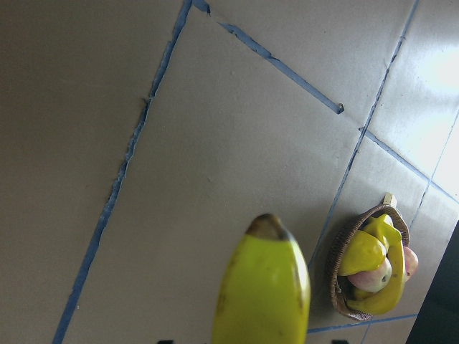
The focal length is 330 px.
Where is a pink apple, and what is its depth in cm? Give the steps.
Position in the image: (371, 281)
Endpoints: (356, 287), (391, 270)
Size in pixels = sqrt((391 - 356)^2 + (287 - 270)^2) = 39 px
True size ≈ 7.2 cm
Distance = focal length * true size / size in pixels = 330 * 7.2 / 39 = 60.9 cm
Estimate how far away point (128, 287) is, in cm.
36.7
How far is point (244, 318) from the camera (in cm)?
15.0
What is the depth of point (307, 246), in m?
0.573
